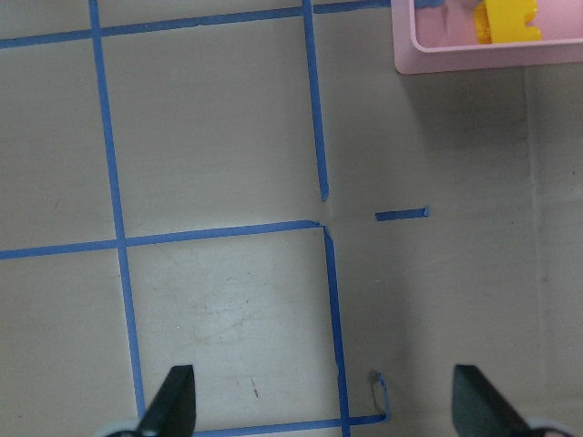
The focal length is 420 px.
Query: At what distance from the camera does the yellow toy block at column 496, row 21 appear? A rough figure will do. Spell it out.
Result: forty-four centimetres
